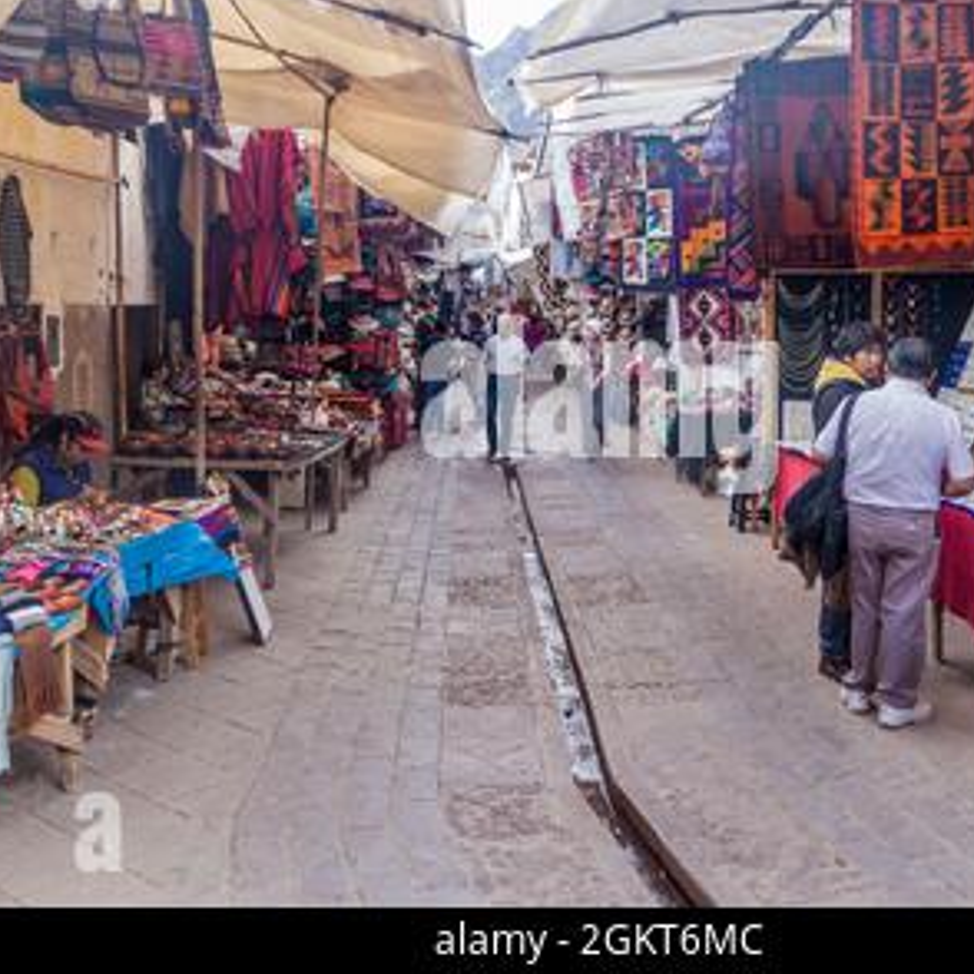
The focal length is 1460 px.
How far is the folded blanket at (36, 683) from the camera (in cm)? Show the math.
Endpoints: (28, 628), (27, 728)
Actual size: about 33.7 cm
Size in pixels = sqrt((28 - 27)^2 + (728 - 628)^2) = 100 px
Depth = focal length * actual size / size in pixels = 1460 * 33.7 / 100 = 492.0 cm
